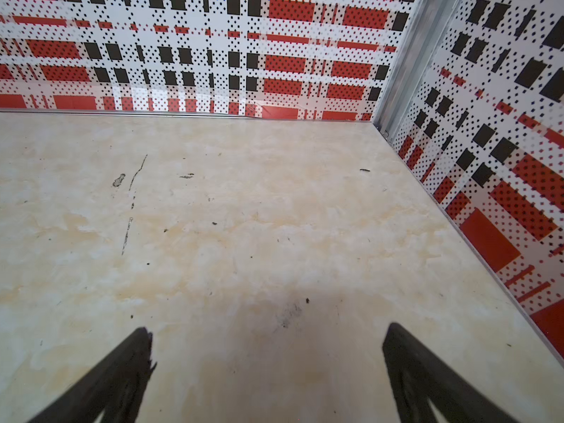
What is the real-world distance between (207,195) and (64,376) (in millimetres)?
175

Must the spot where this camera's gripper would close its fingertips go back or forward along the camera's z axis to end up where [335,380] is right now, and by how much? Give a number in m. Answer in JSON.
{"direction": "forward", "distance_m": 0.070}

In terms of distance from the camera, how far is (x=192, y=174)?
282 mm

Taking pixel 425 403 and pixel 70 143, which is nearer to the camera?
pixel 425 403

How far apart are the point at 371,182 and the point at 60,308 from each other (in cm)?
33.4

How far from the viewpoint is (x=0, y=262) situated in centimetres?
18.1

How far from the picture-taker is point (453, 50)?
34.8cm

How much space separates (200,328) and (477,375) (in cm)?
20.0

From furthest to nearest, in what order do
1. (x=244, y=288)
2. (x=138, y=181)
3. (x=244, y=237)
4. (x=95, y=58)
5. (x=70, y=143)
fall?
(x=95, y=58) → (x=70, y=143) → (x=138, y=181) → (x=244, y=237) → (x=244, y=288)

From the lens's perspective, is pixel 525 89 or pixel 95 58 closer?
pixel 525 89

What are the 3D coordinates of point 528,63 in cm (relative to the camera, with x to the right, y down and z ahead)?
(25.9, -14.7, 26.8)

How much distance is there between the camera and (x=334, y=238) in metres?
0.247

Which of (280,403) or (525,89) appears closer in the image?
(280,403)

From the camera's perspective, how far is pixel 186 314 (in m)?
0.177

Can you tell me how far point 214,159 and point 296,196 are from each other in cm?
11.9

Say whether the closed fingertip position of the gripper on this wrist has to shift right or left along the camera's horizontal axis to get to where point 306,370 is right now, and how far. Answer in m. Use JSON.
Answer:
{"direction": "right", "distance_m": 0.024}

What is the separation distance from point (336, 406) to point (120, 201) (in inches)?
10.07

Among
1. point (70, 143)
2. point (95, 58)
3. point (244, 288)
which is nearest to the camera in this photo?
point (244, 288)

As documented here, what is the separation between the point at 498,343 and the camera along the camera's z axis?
0.655 ft

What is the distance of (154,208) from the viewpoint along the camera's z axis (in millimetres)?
239

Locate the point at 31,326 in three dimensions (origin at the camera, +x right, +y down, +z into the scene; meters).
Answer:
(-0.178, 0.076, 0.156)

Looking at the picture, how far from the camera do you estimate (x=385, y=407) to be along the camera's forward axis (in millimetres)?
160

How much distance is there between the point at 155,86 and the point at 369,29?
14.24 inches

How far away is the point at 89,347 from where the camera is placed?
0.506 feet

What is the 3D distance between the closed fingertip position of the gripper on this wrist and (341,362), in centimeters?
10.6

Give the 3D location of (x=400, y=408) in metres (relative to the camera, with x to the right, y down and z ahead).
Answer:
(0.039, 0.061, 0.083)

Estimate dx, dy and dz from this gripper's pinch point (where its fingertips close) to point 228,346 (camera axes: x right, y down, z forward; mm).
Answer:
(-31, 41, 73)
